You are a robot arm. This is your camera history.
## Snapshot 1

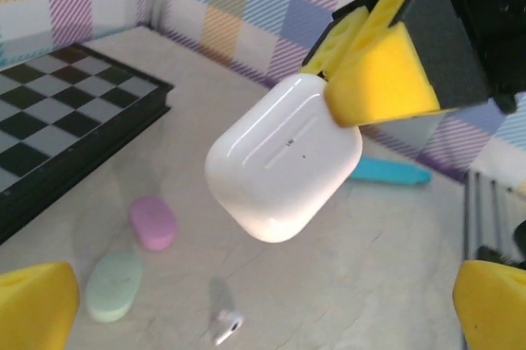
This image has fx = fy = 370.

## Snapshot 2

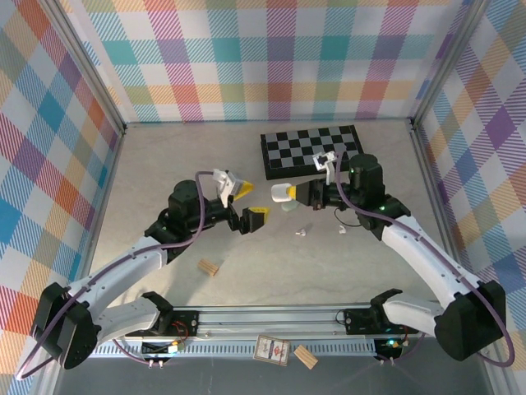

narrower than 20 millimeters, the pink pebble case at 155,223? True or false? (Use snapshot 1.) false
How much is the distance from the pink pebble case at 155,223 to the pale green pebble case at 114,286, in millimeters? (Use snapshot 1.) 77
